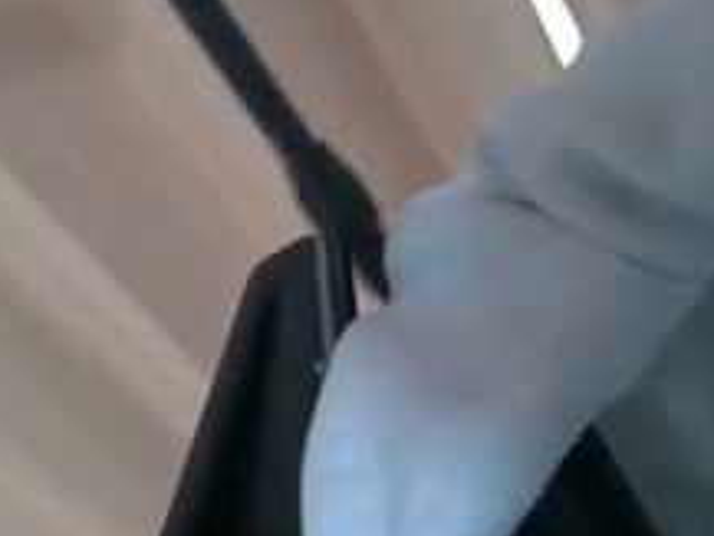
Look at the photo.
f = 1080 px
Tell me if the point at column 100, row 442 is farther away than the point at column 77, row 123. Yes.
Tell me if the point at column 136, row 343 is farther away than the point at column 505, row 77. Yes.
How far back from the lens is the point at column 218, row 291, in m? About 0.961 m.
